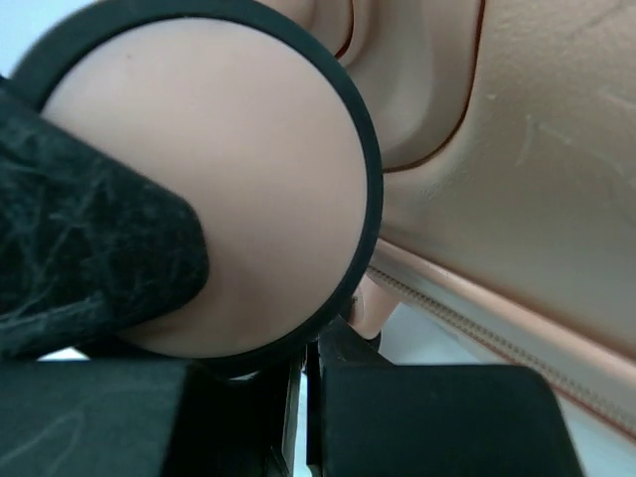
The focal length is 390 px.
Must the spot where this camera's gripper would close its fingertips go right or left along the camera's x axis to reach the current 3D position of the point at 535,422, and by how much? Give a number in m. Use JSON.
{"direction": "right", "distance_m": 0.022}

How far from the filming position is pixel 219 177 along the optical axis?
7.2 centimetres

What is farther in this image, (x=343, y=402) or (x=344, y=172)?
(x=344, y=172)

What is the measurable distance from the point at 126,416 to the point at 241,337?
48 mm

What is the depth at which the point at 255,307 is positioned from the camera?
79 mm

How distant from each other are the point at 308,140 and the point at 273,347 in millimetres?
44

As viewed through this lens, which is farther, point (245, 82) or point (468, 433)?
point (245, 82)

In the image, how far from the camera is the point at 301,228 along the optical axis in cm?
8.0

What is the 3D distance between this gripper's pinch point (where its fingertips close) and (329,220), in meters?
0.071

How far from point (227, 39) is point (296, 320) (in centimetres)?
5.7

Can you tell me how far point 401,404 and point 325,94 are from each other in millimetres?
65

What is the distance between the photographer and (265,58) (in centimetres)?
7.3

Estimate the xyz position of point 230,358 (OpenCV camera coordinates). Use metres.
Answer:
(-0.017, 0.023, 0.077)

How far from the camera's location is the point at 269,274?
0.079m

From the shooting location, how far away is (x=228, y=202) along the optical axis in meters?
0.074

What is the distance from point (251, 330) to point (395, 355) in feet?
0.521

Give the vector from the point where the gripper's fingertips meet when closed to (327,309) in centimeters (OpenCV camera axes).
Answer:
(0.7, -0.4, -6.3)

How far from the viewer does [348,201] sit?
84mm

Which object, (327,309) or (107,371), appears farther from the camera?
(327,309)

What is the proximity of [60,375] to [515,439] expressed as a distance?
0.036m

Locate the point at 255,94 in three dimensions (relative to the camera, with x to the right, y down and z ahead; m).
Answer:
(-0.012, -0.028, 0.073)

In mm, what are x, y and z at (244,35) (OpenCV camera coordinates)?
(-13, -38, 71)

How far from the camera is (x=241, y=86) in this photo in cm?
7.2

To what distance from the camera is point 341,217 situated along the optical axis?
3.29 inches
